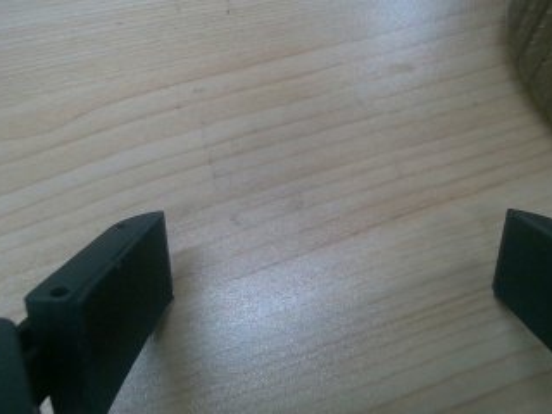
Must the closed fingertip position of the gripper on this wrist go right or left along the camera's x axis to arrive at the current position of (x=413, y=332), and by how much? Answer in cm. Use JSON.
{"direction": "right", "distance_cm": 2.3}

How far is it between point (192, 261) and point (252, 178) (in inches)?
1.27

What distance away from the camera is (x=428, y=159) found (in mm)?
123

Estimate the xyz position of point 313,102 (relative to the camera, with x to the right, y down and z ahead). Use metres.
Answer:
(0.013, -0.037, 0.134)

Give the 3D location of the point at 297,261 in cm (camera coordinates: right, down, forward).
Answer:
(0.6, 1.6, 11.0)

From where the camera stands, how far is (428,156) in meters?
0.123

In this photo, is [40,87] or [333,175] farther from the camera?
[40,87]

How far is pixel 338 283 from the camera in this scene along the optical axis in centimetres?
10.7

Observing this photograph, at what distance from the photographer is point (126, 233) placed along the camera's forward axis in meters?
0.078

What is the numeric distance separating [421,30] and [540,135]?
2.40 inches

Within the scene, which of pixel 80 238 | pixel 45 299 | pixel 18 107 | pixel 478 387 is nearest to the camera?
pixel 45 299

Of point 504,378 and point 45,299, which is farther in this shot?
point 504,378

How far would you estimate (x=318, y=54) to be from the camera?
14.3cm

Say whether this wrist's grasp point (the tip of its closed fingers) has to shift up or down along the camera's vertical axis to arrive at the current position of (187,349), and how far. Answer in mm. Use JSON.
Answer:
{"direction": "down", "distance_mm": 31}

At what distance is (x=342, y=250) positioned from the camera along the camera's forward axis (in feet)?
0.364

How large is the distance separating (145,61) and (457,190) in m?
0.123

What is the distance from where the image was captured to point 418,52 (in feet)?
0.467

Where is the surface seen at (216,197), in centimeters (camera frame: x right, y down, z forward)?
(-1.9, -0.3, 12.0)

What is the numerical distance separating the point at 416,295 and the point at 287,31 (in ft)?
0.365

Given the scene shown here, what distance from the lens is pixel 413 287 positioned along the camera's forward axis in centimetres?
10.5

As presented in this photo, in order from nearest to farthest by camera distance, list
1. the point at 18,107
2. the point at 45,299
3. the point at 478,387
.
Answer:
the point at 45,299 < the point at 478,387 < the point at 18,107

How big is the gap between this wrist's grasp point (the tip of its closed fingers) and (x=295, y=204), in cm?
1.3

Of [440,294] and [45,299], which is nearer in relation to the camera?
[45,299]

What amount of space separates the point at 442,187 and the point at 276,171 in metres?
0.054

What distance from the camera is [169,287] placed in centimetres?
10.3

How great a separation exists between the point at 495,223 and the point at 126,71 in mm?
140

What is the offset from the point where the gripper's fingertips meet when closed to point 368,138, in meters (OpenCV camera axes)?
(0.017, -0.031, 0.014)
